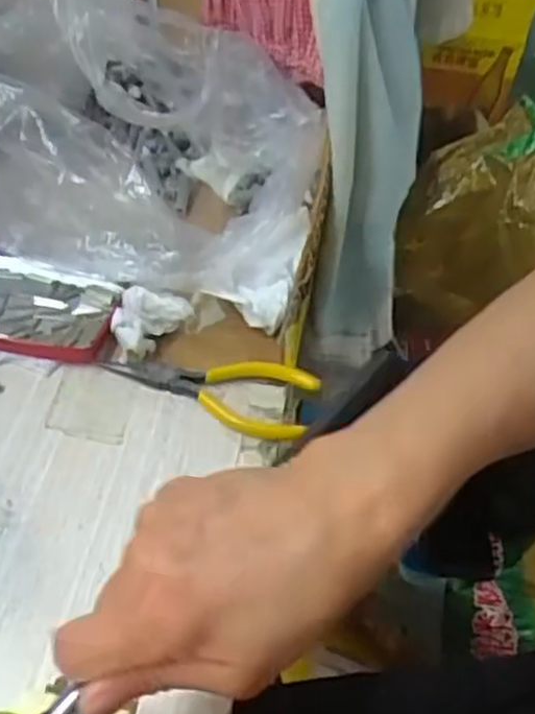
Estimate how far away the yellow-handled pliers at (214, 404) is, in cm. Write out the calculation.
Opposite edges: (99, 364), (320, 386)
Real size across the line of sight ≈ 12.7 cm
Size in the image = √((320 - 99)² + (386 - 364)²) = 222 px
Focal length ≈ 750 px
Distance from the camera = focal length × real size / size in the image = 750 × 12.7 / 222 = 42.9 cm
